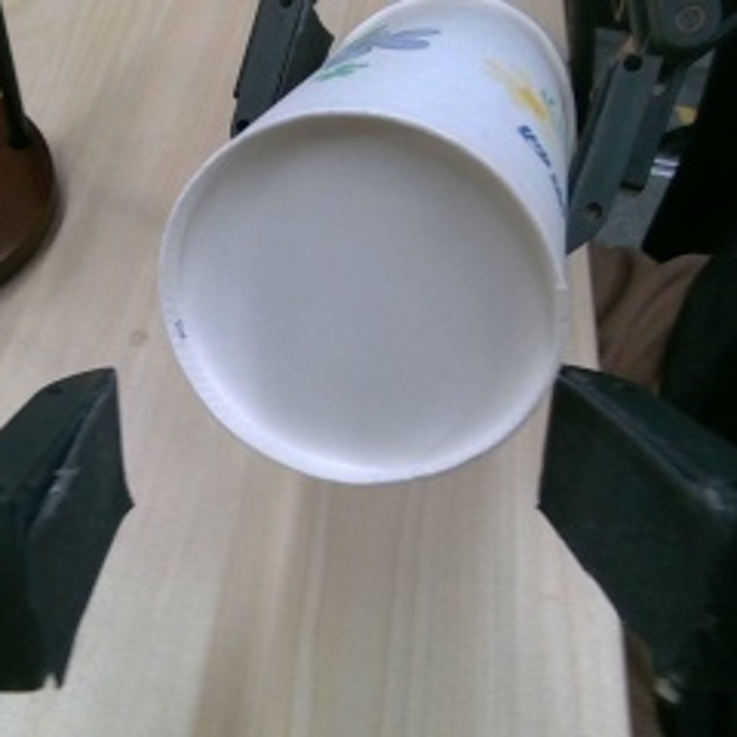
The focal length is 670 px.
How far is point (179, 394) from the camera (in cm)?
20.3
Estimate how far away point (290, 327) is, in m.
0.094
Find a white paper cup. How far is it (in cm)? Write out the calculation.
Pixel: (366, 299)
Opposite edges: (168, 233), (564, 247)
Apparent span = √((564 - 168)² + (247 - 233)²) = 396 px
Actual span ≈ 5.1 cm
Depth = focal length · actual span / apparent span = 670 · 5.1 / 396 = 8.6 cm
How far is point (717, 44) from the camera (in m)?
0.126
